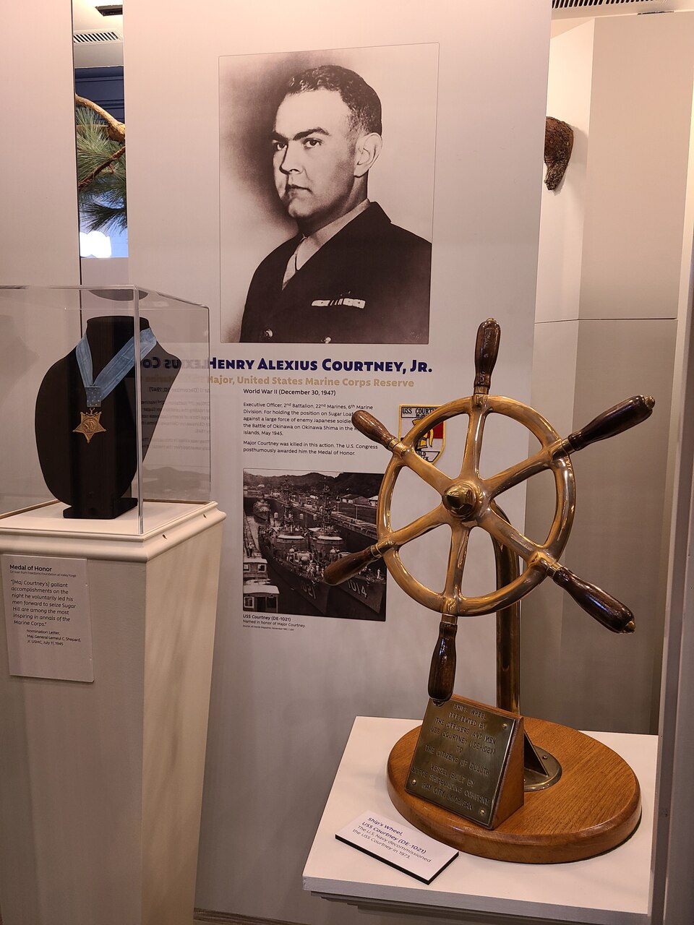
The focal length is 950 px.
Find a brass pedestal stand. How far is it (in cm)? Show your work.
Pixel: (465, 736)
Edge pixels: (483, 322), (524, 862)
Apparent span = sqrt((524 - 483)^2 + (862 - 322)^2) = 542 px
True span: about 80.8 cm
Distance from the camera = focal length * true span / apparent span = 950 * 80.8 / 542 = 141.6 cm
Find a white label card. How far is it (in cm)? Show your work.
Pixel: (398, 845)
Edge pixels: (345, 826), (448, 864)
Apparent span = sqrt((448 - 345)^2 + (864 - 826)^2) = 110 px
True span: about 16.3 cm
Distance from the camera = focal length * true span / apparent span = 950 * 16.3 / 110 = 140.8 cm
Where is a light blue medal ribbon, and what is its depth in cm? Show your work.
Pixel: (105, 377)
Edge pixels: (73, 432), (145, 327)
Apparent span = sqrt((145 - 73)^2 + (432 - 327)^2) = 127 px
True span: about 21.1 cm
Distance from the camera = focal length * true span / apparent span = 950 * 21.1 / 127 = 157.8 cm
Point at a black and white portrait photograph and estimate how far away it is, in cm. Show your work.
Pixel: (327, 194)
Edge pixels: (319, 340), (336, 49)
Apparent span = sqrt((336 - 319)^2 + (340 - 49)^2) = 291 px
True span: about 56.8 cm
Distance from the camera = focal length * true span / apparent span = 950 * 56.8 / 291 = 185.4 cm
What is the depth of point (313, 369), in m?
1.91
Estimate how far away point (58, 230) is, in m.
1.98
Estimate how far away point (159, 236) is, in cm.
194.1
